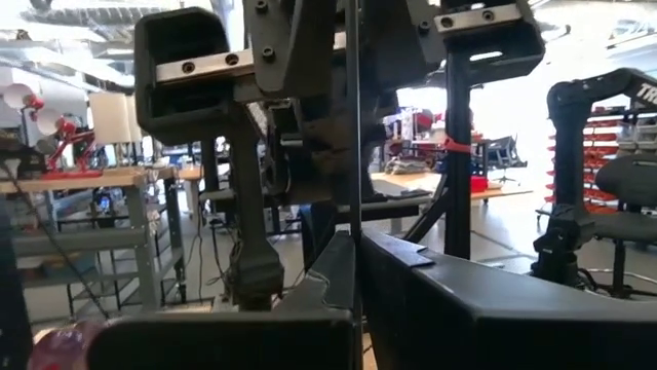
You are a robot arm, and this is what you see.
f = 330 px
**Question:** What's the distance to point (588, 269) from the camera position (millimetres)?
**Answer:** around 2376 mm

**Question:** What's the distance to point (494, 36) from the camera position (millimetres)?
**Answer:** around 165 mm

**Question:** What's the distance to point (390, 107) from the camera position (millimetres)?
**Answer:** around 174 mm

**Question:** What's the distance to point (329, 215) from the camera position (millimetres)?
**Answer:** around 1115 mm

